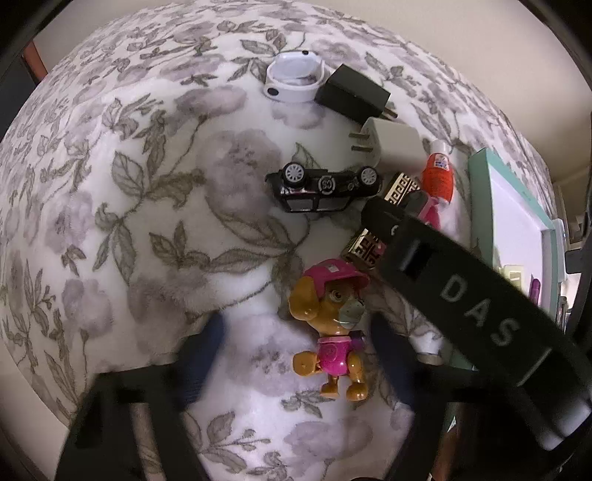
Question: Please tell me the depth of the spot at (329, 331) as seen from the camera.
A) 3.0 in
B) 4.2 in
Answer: B

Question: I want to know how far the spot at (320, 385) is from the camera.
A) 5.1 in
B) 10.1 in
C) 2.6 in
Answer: A

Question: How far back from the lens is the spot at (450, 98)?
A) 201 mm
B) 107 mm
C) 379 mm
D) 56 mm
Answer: A

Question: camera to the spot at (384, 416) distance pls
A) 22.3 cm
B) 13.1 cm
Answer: B

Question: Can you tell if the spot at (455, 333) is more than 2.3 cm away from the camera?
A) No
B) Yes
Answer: B

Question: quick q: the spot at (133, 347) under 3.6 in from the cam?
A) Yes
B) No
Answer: B

